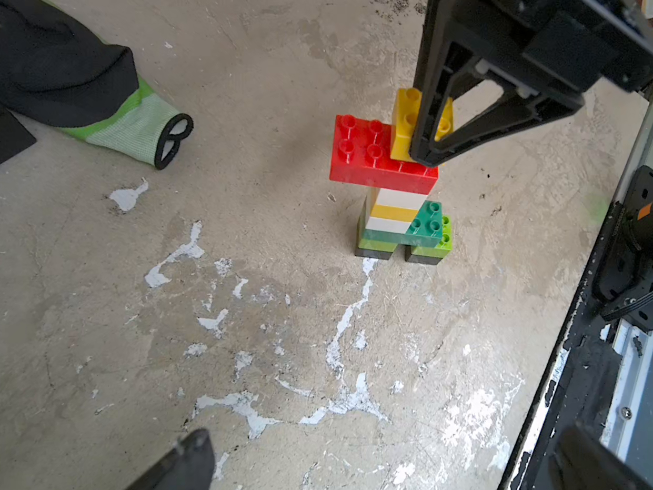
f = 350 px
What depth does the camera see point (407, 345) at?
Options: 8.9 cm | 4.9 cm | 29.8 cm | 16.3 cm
29.8 cm
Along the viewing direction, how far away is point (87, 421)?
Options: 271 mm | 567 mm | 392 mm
271 mm
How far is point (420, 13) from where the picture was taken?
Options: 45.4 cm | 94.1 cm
45.4 cm
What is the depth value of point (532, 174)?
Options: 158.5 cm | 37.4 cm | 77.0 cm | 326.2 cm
37.4 cm
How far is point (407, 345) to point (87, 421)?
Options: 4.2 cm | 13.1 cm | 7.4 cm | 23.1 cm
23.1 cm
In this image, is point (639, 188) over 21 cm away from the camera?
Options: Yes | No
Yes
